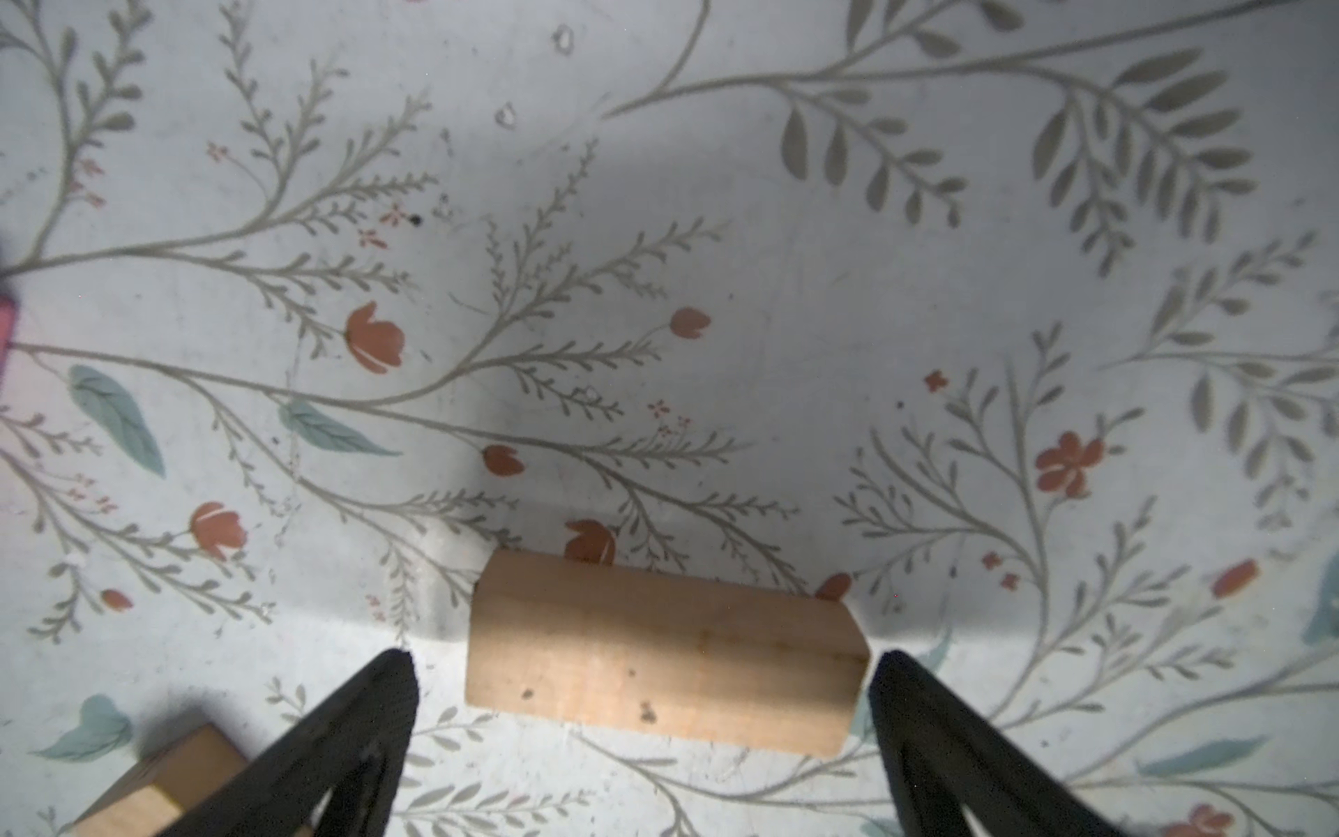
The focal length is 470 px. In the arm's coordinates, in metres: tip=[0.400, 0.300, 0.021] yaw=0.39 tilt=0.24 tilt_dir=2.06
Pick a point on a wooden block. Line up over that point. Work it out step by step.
Wooden block: pixel (611, 646)
Going straight down, the gripper lands at: (640, 676)
Gap right in the image ~ -0.005 m
Gap up in the image ~ 0.010 m
Image right, in the arm's axes = (cos(yaw), sin(yaw)) = (cos(0.39), sin(0.39)) = (0.925, 0.380)
Image up, in the arm's axes = (-sin(yaw), cos(yaw)) = (-0.380, 0.925)
Move = gap right * image right + gap up * image up = -0.005 * (0.925, 0.380) + 0.010 * (-0.380, 0.925) = (-0.008, 0.007) m
Goal = tip + move = (0.400, 0.300) + (-0.008, 0.007) = (0.392, 0.307) m
Length of the move = sqrt((-0.008)**2 + 0.007**2) = 0.011 m
Lined up already (within 0.02 m)? 0.011 < 0.02, so yes
